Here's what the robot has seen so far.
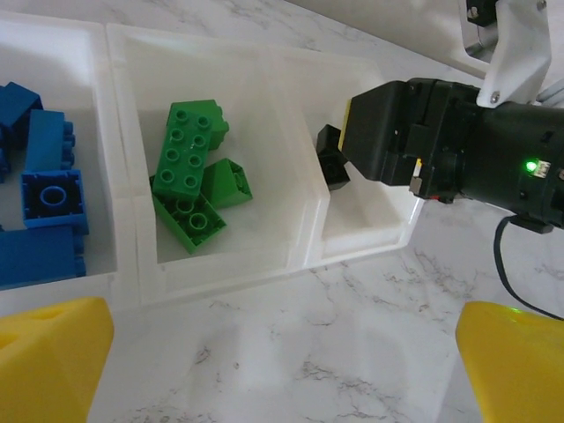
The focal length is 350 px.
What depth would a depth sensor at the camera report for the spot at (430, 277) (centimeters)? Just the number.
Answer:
37.0
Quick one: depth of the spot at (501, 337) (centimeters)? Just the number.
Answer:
7.7
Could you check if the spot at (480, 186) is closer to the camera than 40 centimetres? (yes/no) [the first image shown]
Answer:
yes
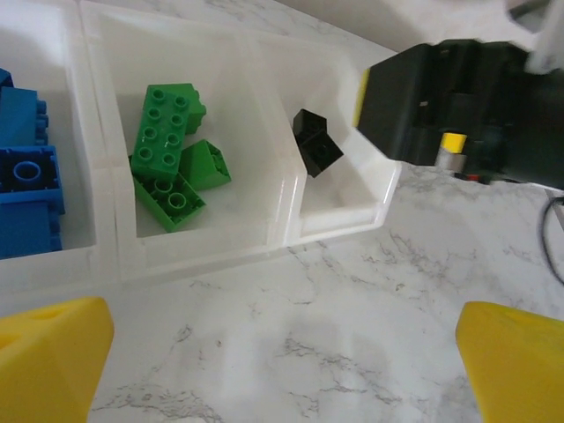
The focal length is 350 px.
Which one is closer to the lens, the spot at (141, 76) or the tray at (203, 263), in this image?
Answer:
tray at (203, 263)
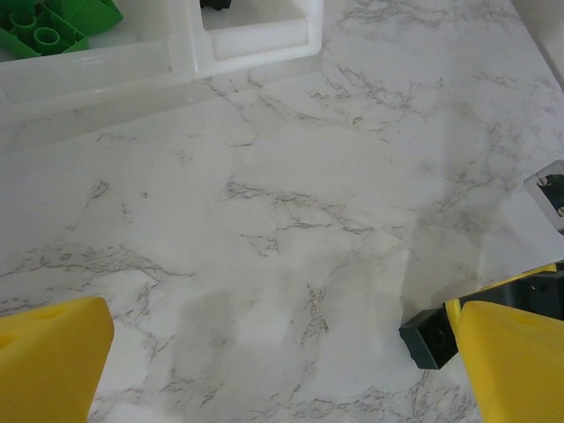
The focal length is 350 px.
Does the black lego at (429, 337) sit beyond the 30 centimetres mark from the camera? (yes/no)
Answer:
no
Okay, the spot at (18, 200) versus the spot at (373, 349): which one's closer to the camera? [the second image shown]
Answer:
spot at (18, 200)
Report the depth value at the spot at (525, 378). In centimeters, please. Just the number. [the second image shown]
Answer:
6.9
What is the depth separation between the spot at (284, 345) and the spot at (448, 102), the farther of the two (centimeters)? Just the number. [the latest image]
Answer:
16.6
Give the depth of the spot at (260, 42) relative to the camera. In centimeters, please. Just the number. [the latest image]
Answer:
25.2
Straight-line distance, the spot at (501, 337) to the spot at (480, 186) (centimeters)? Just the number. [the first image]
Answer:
12.8
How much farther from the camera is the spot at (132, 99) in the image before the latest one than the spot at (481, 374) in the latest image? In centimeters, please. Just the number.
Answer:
21.6
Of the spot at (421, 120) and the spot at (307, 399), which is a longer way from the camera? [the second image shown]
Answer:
spot at (307, 399)
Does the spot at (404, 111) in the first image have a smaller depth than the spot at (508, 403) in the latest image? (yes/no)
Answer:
no
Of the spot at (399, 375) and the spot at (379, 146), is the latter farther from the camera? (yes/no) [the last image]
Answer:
yes
